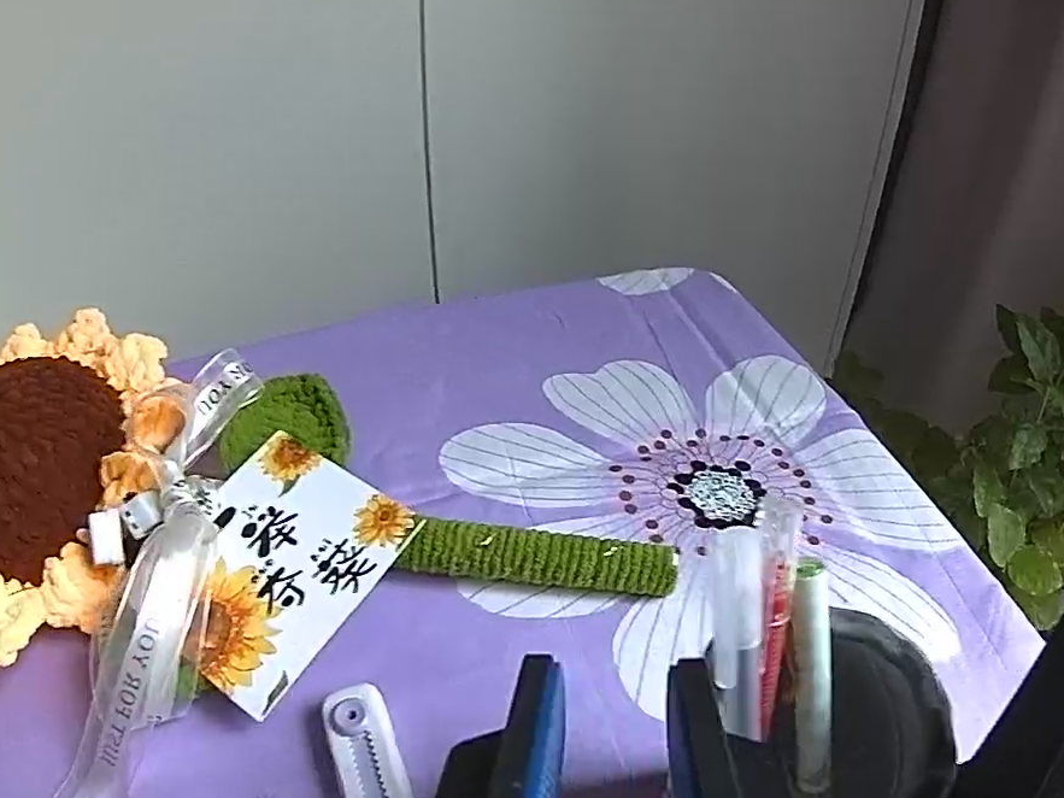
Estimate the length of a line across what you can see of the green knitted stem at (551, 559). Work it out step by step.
Physical span ≈ 11.5 cm
Endpoints: (407, 543), (675, 573)
Span in the image = √((675 - 407)² + (573 - 543)²) = 270 px
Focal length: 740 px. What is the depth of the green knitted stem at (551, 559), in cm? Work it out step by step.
Distance from the camera = focal length · physical span / span in the image = 740 · 11.5 / 270 = 31.5 cm
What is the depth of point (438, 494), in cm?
35.7
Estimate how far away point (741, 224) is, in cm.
79.9
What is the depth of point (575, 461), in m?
0.384
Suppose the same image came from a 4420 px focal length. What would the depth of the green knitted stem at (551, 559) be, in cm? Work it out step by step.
Distance from the camera = focal length · physical span / span in the image = 4420 · 11.5 / 270 = 188.3 cm
